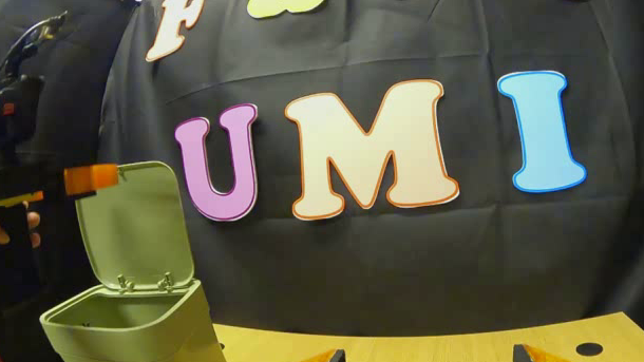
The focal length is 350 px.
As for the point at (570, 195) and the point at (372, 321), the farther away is the point at (372, 321).
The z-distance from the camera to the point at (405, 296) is 72.8 centimeters.
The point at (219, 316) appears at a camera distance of 88.8 centimeters.
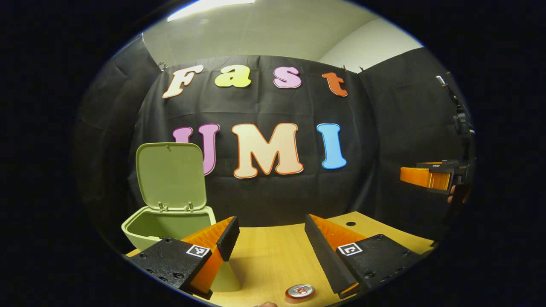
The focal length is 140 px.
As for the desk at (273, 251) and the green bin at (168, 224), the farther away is the desk.
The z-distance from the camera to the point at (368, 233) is 40.4 centimeters.
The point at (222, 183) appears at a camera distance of 63.5 centimeters.
